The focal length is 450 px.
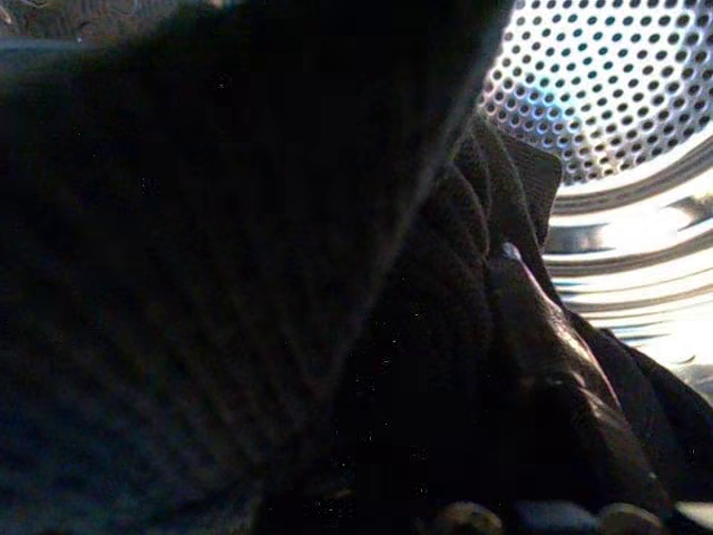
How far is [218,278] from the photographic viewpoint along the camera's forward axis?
66 mm

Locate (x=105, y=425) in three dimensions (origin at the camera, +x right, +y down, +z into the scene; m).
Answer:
(-0.036, 0.023, 0.063)

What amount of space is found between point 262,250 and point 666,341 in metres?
0.393

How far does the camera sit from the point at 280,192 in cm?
6.3

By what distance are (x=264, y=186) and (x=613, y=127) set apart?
0.405m

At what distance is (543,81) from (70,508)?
0.425 meters

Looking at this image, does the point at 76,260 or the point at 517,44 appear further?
the point at 517,44

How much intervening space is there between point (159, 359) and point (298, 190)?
0.032 m

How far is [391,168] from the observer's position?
72 mm

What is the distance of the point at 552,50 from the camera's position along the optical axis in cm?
38.1

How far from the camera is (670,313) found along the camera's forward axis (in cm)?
36.0

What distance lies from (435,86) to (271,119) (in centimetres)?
2.6

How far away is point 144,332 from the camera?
0.063m

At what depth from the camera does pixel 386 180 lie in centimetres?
7.2

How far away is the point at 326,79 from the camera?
0.200ft

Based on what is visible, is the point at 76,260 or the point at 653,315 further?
the point at 653,315

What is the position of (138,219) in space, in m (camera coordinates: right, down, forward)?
(-0.029, -0.006, 0.060)

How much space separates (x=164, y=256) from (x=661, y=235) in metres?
0.420

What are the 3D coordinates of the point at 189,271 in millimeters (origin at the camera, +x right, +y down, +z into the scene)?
(-24, 1, 64)

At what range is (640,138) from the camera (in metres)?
0.373
